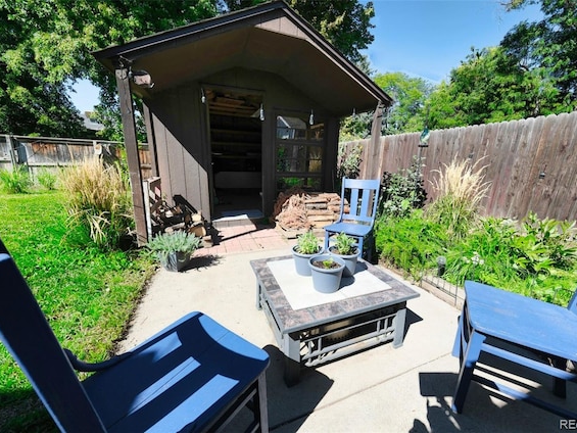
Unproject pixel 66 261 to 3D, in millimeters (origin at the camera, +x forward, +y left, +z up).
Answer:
(2737, 2356, -485)

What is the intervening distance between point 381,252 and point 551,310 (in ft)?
6.42

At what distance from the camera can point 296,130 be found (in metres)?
4.93

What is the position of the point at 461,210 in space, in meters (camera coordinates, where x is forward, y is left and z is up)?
(3.19, -2.34, 0.08)

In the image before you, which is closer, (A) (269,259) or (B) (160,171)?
(A) (269,259)

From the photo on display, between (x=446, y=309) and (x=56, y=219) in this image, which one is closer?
(x=446, y=309)

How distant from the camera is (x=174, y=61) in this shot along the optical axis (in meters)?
3.19

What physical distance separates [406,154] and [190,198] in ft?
14.5

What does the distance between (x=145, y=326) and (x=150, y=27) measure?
399 inches

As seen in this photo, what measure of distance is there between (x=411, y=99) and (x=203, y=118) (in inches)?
960

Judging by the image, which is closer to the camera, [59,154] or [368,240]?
[368,240]

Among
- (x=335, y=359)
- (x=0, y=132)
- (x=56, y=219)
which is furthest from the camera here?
(x=0, y=132)

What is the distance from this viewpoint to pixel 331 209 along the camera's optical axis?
4.51 meters

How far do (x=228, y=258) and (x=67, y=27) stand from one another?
9.88 meters

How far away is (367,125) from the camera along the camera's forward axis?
1806cm

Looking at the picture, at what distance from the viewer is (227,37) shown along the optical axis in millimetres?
3101

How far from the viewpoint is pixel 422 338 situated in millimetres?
1867

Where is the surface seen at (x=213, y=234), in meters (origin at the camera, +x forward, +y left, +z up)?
(4.12, 1.22, -0.29)

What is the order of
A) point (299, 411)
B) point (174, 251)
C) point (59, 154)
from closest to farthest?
point (299, 411)
point (174, 251)
point (59, 154)

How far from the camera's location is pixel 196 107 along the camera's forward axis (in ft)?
13.2

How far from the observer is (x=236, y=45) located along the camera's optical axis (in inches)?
133

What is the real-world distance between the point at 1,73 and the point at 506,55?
2261 centimetres

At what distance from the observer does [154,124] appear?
12.8 feet
